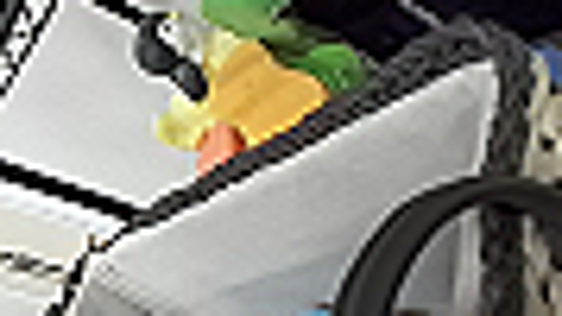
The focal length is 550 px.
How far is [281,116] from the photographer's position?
2.036ft

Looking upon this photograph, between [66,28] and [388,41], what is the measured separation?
2.640 feet

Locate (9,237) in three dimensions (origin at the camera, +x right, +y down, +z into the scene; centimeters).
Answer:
(-142.6, 41.4, 281.3)

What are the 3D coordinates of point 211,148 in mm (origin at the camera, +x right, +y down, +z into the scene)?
(-108, -15, 849)

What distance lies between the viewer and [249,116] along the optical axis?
675 mm

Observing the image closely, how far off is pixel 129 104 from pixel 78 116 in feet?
0.509

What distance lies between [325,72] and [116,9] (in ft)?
1.262

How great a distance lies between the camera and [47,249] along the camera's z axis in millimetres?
2926

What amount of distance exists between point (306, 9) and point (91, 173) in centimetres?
135.5

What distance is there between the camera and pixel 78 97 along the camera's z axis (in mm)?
1219

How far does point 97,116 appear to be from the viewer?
4.231 feet

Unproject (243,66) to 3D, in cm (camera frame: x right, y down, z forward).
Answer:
(-5.0, -12.0, 72.1)

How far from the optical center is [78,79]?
3.802 ft

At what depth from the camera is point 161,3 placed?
93.4 centimetres

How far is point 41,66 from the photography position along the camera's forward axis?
1.118m

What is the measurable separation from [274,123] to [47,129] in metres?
0.947

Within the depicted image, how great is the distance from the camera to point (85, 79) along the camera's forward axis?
1.159m

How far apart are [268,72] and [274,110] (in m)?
0.062
